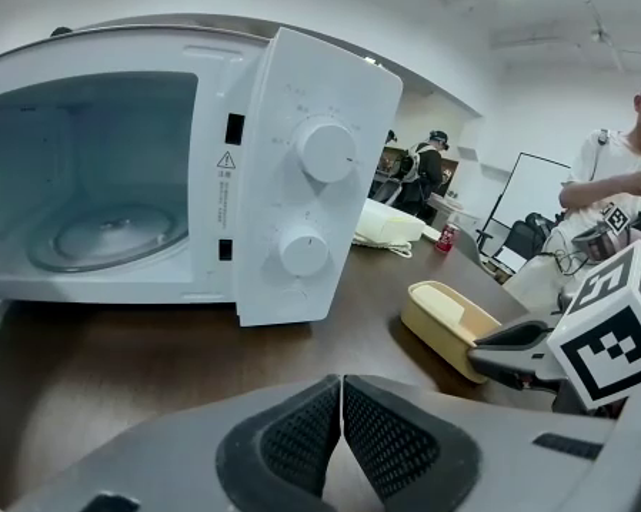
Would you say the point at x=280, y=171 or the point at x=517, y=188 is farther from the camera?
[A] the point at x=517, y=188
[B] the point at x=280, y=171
A
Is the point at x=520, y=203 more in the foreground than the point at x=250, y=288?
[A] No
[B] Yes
A
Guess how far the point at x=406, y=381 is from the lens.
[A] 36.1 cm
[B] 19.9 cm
B
